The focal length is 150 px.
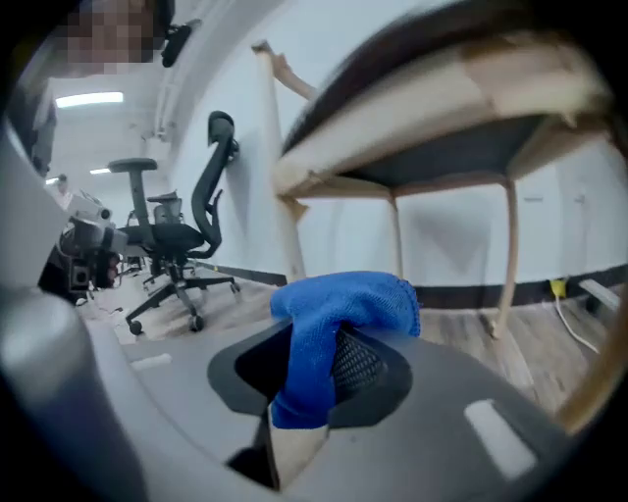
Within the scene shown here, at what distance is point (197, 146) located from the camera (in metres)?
1.373

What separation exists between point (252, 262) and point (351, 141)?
1.025 metres

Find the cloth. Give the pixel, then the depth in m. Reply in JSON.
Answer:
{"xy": [338, 315], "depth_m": 0.083}

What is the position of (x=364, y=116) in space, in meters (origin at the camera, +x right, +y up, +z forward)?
(0.028, 0.074, 0.066)

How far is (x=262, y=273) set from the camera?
927mm

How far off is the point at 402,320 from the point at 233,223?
120.7 centimetres

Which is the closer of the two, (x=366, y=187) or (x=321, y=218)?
(x=366, y=187)

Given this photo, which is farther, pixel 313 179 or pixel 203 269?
pixel 203 269

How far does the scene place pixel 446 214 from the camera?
33.9 cm

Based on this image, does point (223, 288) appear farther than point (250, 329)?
Yes

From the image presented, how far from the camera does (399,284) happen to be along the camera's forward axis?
0.290ft

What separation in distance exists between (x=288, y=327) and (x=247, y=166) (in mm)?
1001

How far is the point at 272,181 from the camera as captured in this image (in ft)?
0.554

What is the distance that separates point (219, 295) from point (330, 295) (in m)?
0.985

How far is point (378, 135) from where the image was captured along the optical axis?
2.66 inches

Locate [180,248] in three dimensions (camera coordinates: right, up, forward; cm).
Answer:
(-62.2, -0.7, 54.8)

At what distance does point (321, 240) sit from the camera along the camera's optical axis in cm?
61.9

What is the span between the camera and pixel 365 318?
0.270ft
